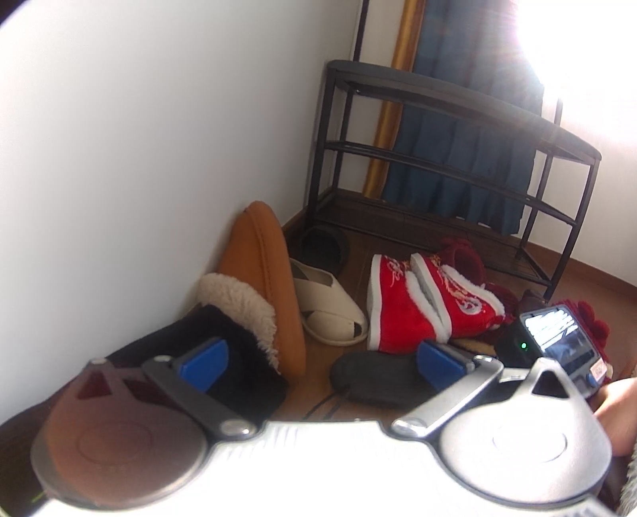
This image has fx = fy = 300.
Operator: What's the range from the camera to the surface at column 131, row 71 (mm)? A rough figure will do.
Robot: 165 millimeters
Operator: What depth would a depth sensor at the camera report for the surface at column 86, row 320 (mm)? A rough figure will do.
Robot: 194 millimeters
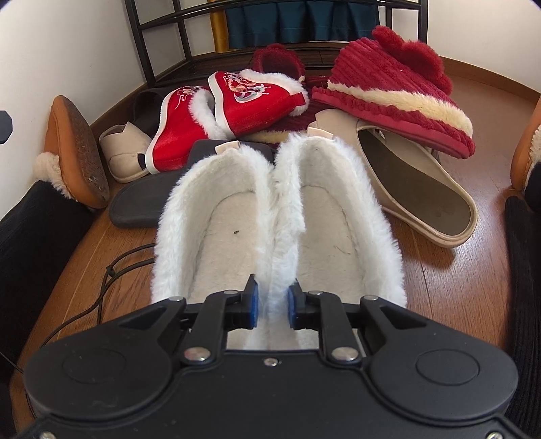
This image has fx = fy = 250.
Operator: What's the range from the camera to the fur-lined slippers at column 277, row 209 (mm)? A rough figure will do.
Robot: 138 millimeters
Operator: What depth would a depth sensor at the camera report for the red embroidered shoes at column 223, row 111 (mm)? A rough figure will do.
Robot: 329 millimeters
